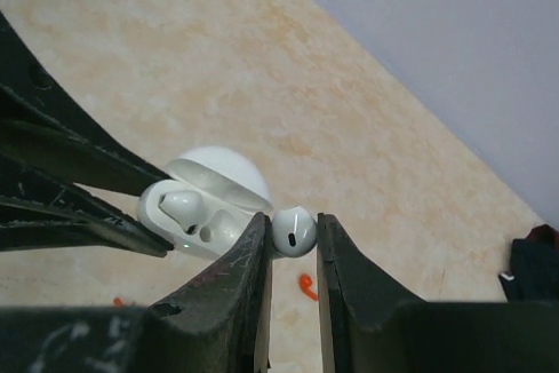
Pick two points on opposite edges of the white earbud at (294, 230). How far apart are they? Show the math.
Real size ~ 1.5 cm
Edges: (294, 207), (294, 256)
Size in the image = 256 - 207 = 49 px
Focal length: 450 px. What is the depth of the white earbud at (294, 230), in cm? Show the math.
Distance = focal length * real size / size in the image = 450 * 1.5 / 49 = 13.8 cm
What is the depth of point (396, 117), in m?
0.691
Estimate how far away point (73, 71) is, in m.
0.468
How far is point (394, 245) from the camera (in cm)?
58.0
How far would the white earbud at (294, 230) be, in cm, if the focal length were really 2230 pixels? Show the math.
Distance = focal length * real size / size in the image = 2230 * 1.5 / 49 = 68.3 cm
